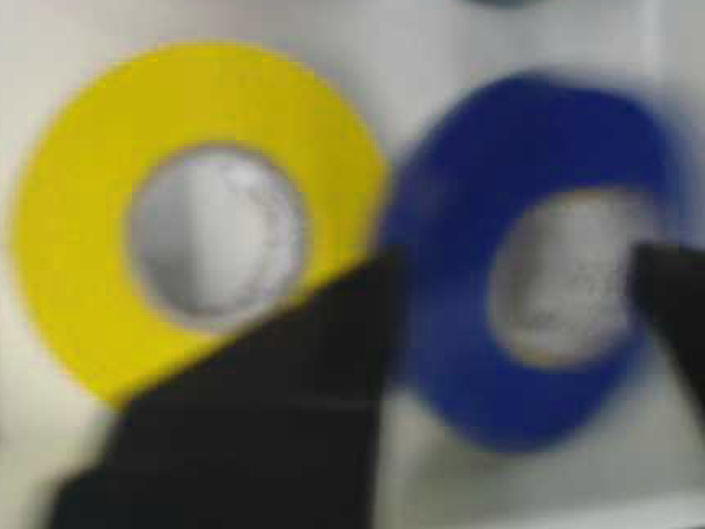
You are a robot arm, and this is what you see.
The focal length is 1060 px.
**What's the distance from my viewpoint to point [114, 332]?
(a) 19.5 centimeters (b) 13.6 centimeters**
a

**What's the distance from my viewpoint to point [251, 290]?
(a) 6.4 centimeters (b) 11.7 centimeters (c) 21.4 centimeters (d) 3.5 centimeters**
c

**What's the distance from my viewpoint to point [61, 34]?
(a) 21.0 centimeters (b) 14.6 centimeters**
a

**What's the distance from my viewpoint to point [124, 274]?
(a) 12.5 centimeters (b) 8.0 centimeters (c) 19.5 centimeters**
c

**What's the distance from my viewpoint to point [694, 456]?
(a) 96.3 centimeters (b) 12.0 centimeters (c) 24.0 centimeters (d) 48.1 centimeters**
c

**What's the distance from my viewpoint to point [100, 83]?
(a) 19.3 centimeters (b) 10.0 centimeters (c) 37.3 centimeters**
a

**What depth does the camera see point [17, 101] at?
(a) 20.6 centimeters (b) 4.9 centimeters (c) 10.0 centimeters**
a

**Measure how far point [124, 274] and point [61, 34] are from each other.
(a) 5.2 centimeters (b) 3.0 centimeters**
a

